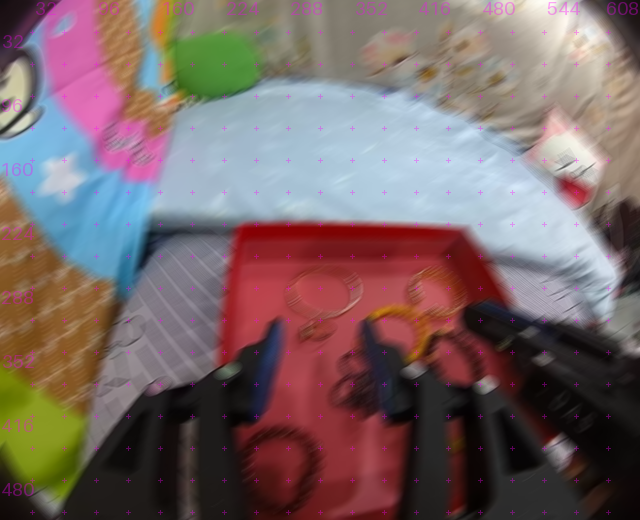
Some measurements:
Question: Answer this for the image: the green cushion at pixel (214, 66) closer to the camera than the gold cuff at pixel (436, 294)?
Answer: no

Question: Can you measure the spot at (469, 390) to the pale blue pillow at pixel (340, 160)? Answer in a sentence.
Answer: A straight line from the spot at (469, 390) to the pale blue pillow at pixel (340, 160) would be 328 mm long.

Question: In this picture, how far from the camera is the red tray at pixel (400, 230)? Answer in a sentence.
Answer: In camera coordinates, the red tray at pixel (400, 230) has a depth of 232 mm.

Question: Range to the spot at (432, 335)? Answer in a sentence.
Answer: In camera coordinates, the spot at (432, 335) has a depth of 199 mm.

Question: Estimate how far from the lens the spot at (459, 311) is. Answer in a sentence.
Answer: The camera sees the spot at (459, 311) at a depth of 223 mm.

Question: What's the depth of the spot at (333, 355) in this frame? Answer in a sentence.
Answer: The depth of the spot at (333, 355) is 186 mm.

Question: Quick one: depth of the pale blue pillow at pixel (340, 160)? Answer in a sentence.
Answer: The picture puts the pale blue pillow at pixel (340, 160) at a depth of 333 mm.

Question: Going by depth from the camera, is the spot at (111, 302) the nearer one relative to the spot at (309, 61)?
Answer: yes

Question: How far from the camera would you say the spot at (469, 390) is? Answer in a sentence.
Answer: The spot at (469, 390) sits 66 mm from the camera.

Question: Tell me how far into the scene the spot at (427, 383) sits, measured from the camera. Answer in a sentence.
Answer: As far as I can tell, the spot at (427, 383) is 69 mm from the camera.

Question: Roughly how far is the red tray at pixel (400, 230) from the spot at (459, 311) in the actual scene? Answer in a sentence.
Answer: As the crow flies, the red tray at pixel (400, 230) to the spot at (459, 311) is 105 mm.

